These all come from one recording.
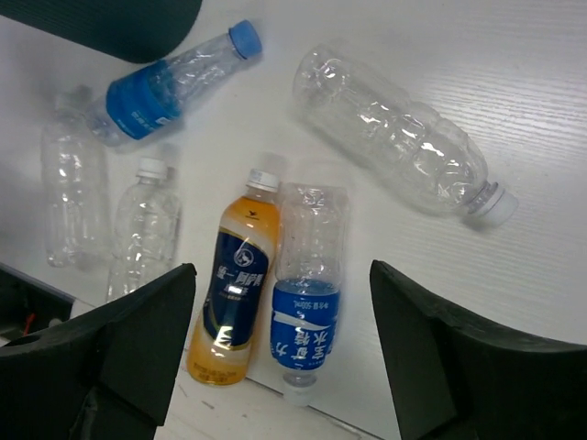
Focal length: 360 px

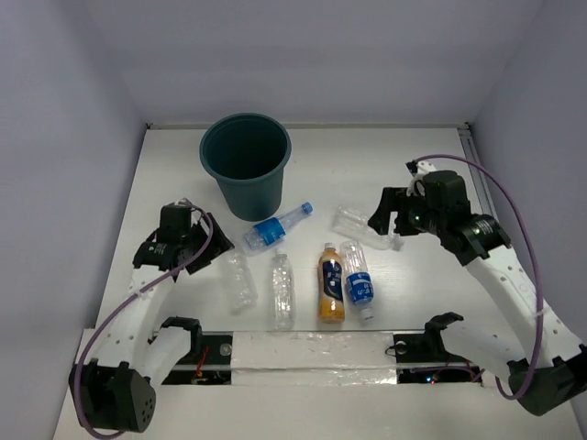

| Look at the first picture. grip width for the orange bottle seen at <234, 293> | 5.2 centimetres |
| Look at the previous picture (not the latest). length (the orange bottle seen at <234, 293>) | 21.0 centimetres |
